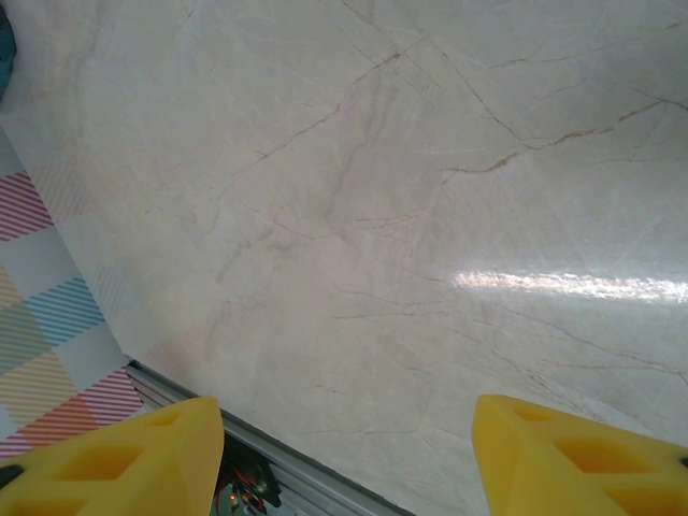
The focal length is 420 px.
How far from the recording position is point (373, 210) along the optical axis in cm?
19.1

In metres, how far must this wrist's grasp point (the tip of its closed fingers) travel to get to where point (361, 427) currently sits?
0.205

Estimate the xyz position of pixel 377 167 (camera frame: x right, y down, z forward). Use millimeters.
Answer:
(17, -39, 180)

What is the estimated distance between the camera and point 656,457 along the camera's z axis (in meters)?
0.063

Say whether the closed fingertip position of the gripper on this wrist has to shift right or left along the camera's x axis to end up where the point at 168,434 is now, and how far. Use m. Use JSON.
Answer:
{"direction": "left", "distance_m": 0.031}

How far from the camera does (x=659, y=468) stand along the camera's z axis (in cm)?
6.0

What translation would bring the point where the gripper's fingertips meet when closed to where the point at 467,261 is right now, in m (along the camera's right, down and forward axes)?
(0.050, -0.034, 0.078)

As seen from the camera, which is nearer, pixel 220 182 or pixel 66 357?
pixel 220 182

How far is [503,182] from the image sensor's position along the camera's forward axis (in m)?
0.147

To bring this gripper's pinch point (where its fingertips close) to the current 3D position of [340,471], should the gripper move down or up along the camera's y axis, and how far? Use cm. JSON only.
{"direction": "down", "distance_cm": 13.3}

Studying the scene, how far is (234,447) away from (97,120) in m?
0.358

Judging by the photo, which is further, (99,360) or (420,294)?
(99,360)

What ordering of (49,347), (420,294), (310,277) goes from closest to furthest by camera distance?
(420,294) → (310,277) → (49,347)

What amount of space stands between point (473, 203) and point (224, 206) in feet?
0.564

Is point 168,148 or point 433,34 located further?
point 168,148

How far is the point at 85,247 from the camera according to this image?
54.3 cm

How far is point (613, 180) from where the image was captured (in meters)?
0.124

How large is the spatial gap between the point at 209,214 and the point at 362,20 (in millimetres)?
179

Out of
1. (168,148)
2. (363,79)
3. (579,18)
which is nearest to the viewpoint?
(579,18)

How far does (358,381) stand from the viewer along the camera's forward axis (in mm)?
260

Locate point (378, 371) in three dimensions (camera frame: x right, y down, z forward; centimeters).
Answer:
(2.3, 6.4, 24.3)

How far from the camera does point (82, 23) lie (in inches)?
11.51

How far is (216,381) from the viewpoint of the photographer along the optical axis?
43.4 cm

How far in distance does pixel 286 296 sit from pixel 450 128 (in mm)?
159

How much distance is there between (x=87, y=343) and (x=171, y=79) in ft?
1.927

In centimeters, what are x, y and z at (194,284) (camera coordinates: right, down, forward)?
(-12.4, 2.1, 36.2)

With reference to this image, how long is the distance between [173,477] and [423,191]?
0.134 meters
